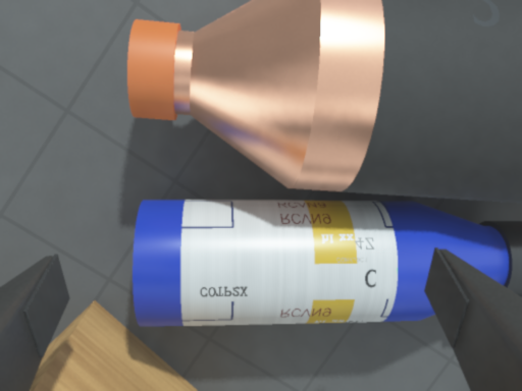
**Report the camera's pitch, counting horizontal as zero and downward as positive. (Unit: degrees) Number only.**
80

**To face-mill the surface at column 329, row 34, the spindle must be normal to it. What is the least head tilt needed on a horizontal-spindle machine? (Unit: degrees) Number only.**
72

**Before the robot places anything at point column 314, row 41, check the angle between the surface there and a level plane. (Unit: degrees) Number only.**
36

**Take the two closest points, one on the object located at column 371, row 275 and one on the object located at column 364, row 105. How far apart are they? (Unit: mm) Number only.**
5

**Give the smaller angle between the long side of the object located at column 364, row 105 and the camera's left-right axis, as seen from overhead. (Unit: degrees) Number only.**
4

